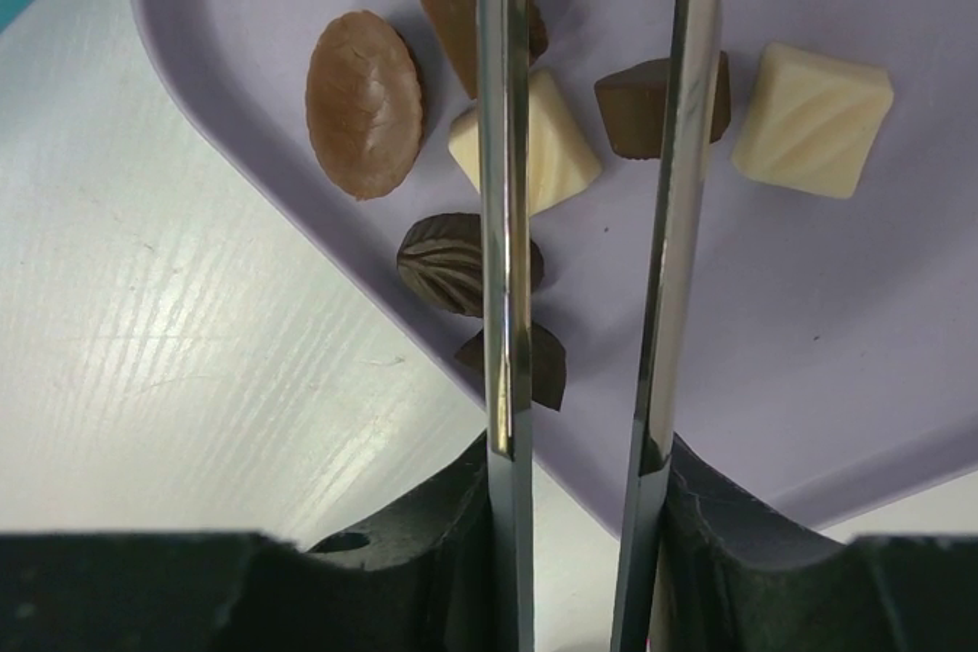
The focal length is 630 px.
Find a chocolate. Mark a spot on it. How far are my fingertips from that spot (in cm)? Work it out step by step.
Where the fingertips would meet: pixel (577, 421), depth ~ 15.0 cm
Chocolate: pixel (362, 87), depth ~ 12.8 cm
Forward = object depth - fingertip depth = 12.8 - 15.0 = -2.2 cm
Right of the fingertips ~ -4.4 cm
Down from the fingertips ~ -7.1 cm
Straight-line distance = sqrt(forward**2 + right**2 + down**2) = sqrt((-2.2)**2 + (-4.4)**2 + (-7.1)**2) = 8.6 cm
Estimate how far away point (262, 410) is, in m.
0.208
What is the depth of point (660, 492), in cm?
9.4
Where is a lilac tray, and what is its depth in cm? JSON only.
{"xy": [939, 318], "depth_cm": 16.0}
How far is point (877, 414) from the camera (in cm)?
17.8
